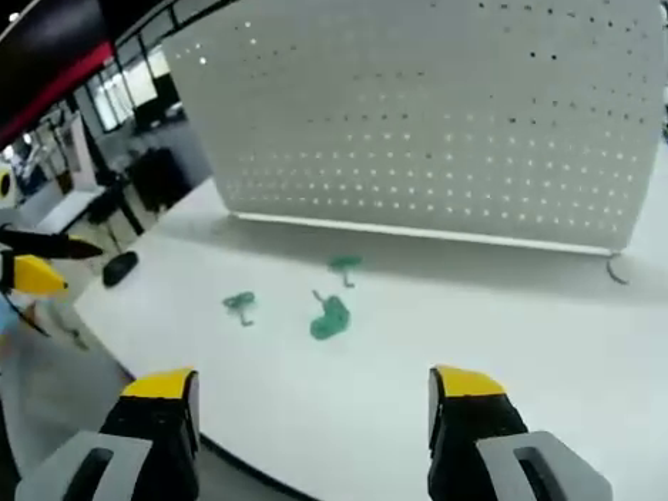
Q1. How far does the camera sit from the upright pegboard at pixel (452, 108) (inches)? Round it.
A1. The camera is 12 in from the upright pegboard at pixel (452, 108).

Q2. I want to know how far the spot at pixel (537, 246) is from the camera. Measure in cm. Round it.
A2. It's roughly 36 cm from the lens.

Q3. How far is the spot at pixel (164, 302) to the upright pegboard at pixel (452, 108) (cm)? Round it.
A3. They're about 49 cm apart.

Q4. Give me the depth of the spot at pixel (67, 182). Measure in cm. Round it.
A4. The depth is 305 cm.

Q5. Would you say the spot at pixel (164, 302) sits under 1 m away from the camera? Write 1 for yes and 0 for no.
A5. 1

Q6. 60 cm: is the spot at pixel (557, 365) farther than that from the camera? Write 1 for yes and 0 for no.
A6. 0

